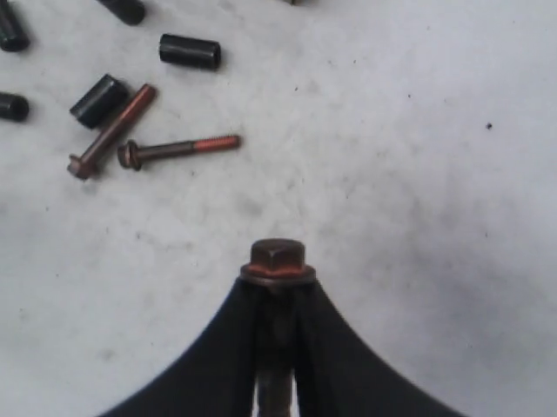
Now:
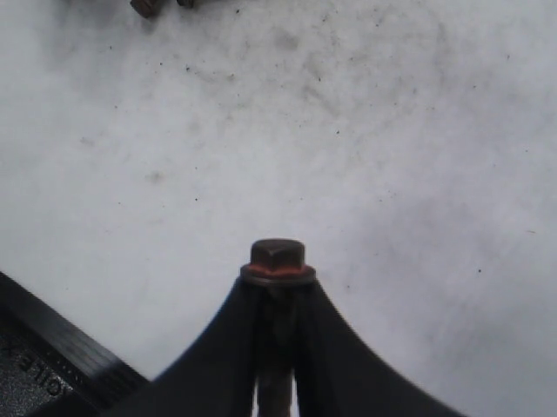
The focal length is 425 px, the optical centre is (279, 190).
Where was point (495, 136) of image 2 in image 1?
[473, 321]
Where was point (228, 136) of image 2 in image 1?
[187, 314]
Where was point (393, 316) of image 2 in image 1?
out of view
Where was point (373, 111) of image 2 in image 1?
[345, 290]
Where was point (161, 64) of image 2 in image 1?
[107, 231]
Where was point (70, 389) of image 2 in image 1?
out of view
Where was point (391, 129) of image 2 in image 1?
[364, 310]
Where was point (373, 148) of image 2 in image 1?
hidden
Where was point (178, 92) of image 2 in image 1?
[128, 264]
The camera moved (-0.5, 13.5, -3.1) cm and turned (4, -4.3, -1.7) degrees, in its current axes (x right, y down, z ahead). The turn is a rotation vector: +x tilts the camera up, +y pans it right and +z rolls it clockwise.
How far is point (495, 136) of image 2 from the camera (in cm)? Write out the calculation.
Match in image 1: (473, 321)
Lens distortion: small
Without the rotation = (473, 321) rotated by (-4, 4.3, 1.7) degrees = (514, 367)
Disparity in y = 367 - 136 = 231 px
Pixels from centre = 367 - 190 = 177 px
Depth = (focal length × move down - pixels from centre × move ahead) / disparity = (425 × 13.5 - 177 × (-3.1)) / 231 = (5737.5 - (-548.7)) / 231 = 6286.2 / 231 = 27.2 cm
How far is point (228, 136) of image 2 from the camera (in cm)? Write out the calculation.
Match in image 1: (187, 314)
Lens distortion: small
Without the rotation = (187, 314) rotated by (-4, 4.3, 1.7) degrees = (214, 343)
Disparity in y = 343 - 136 = 207 px
Pixels from centre = 343 - 190 = 153 px
Depth = (focal length × move down - pixels from centre × move ahead) / disparity = (425 × 13.5 - 153 × (-3.1)) / 207 = (5737.5 - (-474.3)) / 207 = 6211.8 / 207 = 30.0 cm
